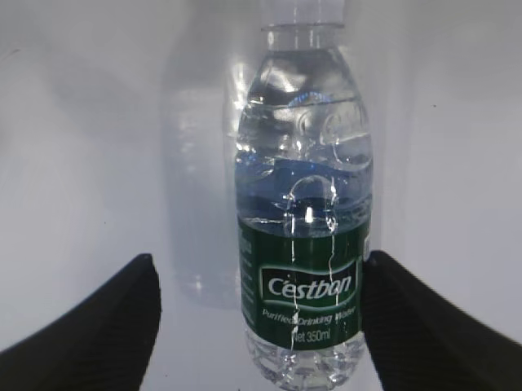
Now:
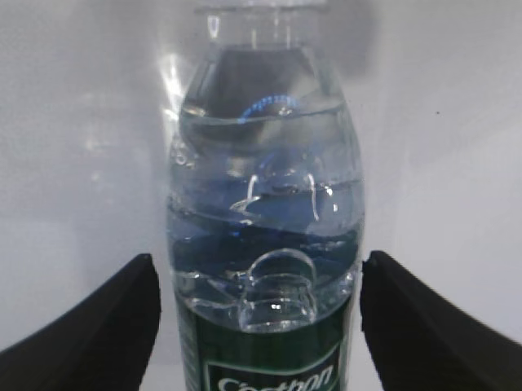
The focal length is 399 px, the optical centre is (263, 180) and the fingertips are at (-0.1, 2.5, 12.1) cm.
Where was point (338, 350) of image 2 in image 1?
[355, 265]
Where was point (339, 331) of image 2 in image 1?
[355, 249]
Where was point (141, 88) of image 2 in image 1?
[219, 87]
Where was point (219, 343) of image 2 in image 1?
[270, 249]
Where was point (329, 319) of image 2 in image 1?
[347, 236]
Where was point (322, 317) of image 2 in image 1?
[342, 231]
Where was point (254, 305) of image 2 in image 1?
[294, 218]
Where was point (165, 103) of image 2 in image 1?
[234, 97]
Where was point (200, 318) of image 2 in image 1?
[257, 231]
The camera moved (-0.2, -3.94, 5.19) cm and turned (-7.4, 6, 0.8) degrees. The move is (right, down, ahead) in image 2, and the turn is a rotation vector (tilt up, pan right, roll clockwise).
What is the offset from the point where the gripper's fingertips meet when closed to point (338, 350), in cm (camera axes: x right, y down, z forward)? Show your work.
Same point in image 1: (355, 265)
Lens distortion: small
Corrected for the turn = (355, 265) rotated by (7.4, -6, -0.8) degrees = (311, 210)
Disparity in y = 210 − 350 = -140 px
Pixels from centre = 210 − 180 = 30 px
Depth = (focal length × move down − pixels from centre × move ahead) ÷ disparity = (399 × (-3.94) − 30 × 5.19) ÷ (-140) = (-1572.06 − 155.7) ÷ (-140) = -1727.76 ÷ (-140) = 12.3 cm
Right of the camera = (x − centre x) × depth ÷ focal length = (338 − 263) × 12.3 ÷ 399 = 2.3 cm
Down from the camera = (y − centre y) × depth ÷ focal length = (350 − 180) × 12.3 ÷ 399 = 5.2 cm
From the fingertips = (right, down, depth) − fingertips = (2.3, 5.2, 12.3) − (-0.1, 2.5, 12.1) = (2.4, 2.7, 0.2) cm
Between the fingers? no
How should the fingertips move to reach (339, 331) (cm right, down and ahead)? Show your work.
Same point in image 1: (355, 249)
Lens distortion: small
Corrected for the turn = (355, 249) rotated by (7.4, -6, -0.8) degrees = (311, 195)
Disparity in y = 195 − 331 = -136 px
Pixels from centre = 195 − 180 = 15 px
Depth = (focal length × move down − pixels from centre × move ahead) ÷ disparity = (399 × (-3.94) − 15 × 5.19) ÷ (-136) = (-1572.06 − 77.85) ÷ (-136) = -1649.91 ÷ (-136) = 12.1 cm
Right of the camera = (x − centre x) × depth ÷ focal length = (339 − 263) × 12.1 ÷ 399 = 2.3 cm
Down from the camera = (y − centre y) × depth ÷ focal length = (331 − 180) × 12.1 ÷ 399 = 4.6 cm
From the fingertips = (right, down, depth) − fingertips = (2.3, 4.6, 12.1) − (-0.1, 2.5, 12.1) = (2.4, 2.1, 0.0) cm
Between the fingers? no
